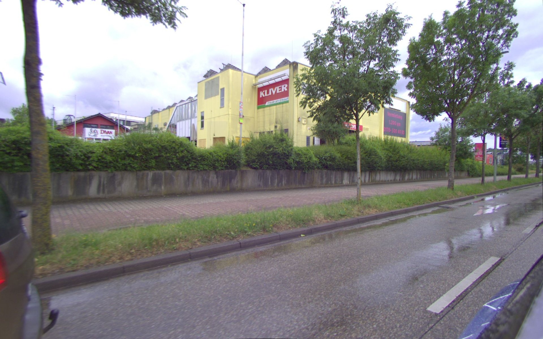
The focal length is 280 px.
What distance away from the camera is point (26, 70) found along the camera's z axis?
12.8ft

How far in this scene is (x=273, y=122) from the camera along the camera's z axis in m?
32.4

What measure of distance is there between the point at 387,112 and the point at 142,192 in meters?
40.5

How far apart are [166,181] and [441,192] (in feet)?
41.3

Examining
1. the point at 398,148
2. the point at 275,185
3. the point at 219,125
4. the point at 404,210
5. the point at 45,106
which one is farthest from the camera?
the point at 219,125

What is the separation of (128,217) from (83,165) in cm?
363

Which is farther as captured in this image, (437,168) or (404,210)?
(437,168)

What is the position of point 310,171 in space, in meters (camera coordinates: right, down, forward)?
(2.46, 0.28, 16.31)

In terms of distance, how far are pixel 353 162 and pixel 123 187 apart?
13736mm

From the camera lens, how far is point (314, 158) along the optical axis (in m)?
15.8

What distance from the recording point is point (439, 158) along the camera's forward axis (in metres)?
28.1

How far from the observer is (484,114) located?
69.3ft

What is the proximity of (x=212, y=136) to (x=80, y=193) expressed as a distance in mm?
26167

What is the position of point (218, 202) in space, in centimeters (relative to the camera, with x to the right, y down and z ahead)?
(-170, 120, 962)

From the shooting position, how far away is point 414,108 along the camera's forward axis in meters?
15.8

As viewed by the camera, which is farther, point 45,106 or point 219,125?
point 219,125

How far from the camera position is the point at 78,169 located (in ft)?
30.0

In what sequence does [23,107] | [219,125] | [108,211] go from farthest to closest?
[23,107] → [219,125] → [108,211]

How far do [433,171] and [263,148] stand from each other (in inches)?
861

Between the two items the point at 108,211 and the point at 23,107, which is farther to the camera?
the point at 23,107

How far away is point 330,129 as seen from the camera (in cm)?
1998

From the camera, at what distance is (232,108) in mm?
32490

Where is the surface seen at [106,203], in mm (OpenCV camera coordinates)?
(-4974, 1092, 8637)
